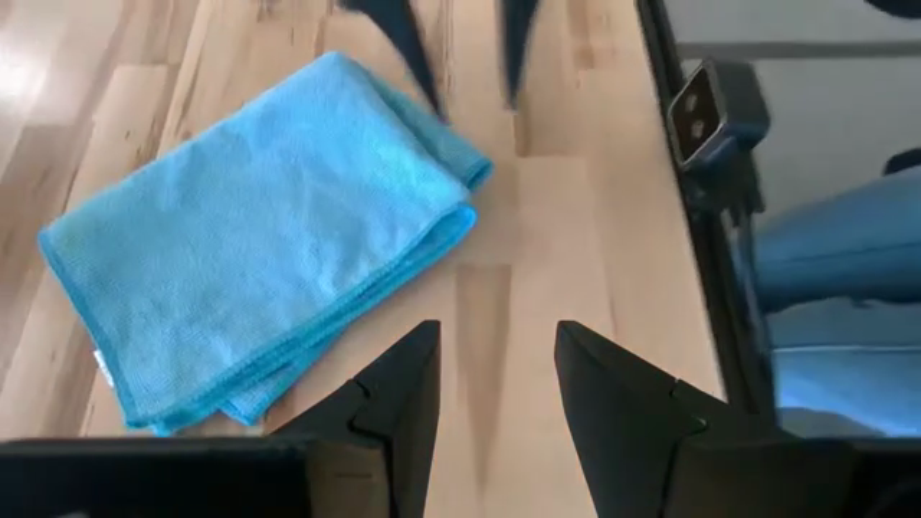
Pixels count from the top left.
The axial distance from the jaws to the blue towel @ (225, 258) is 12.9 centimeters.
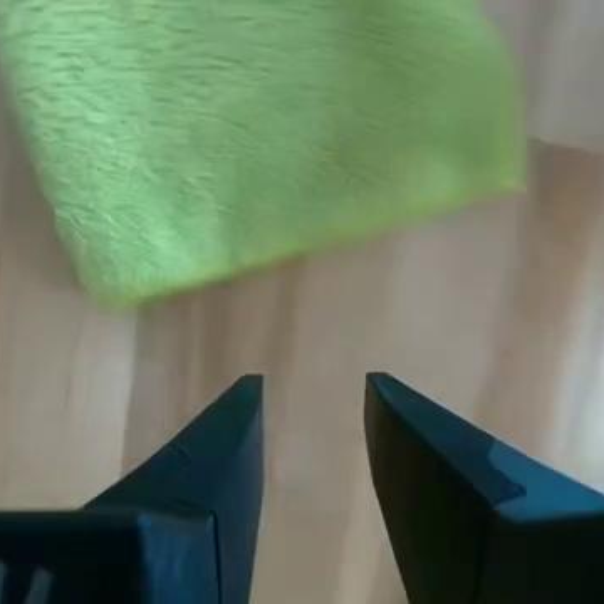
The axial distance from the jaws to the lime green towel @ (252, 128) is 9.1 centimeters.
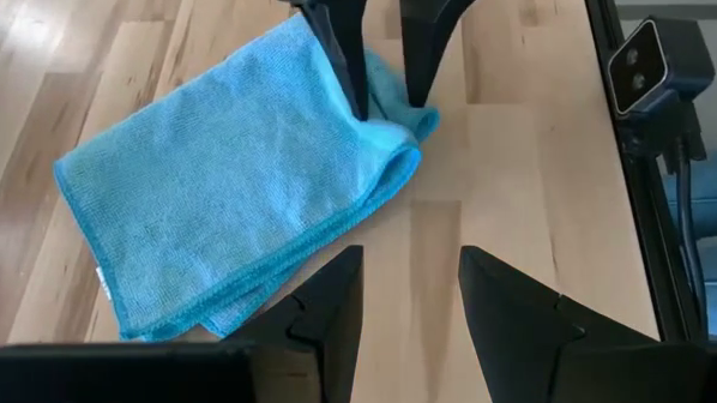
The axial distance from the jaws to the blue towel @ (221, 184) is 13.2 centimeters.
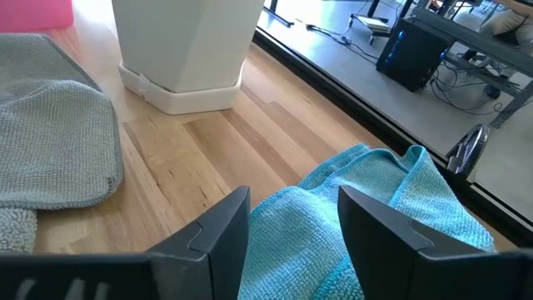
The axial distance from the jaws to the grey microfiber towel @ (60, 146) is 8.7 centimeters.
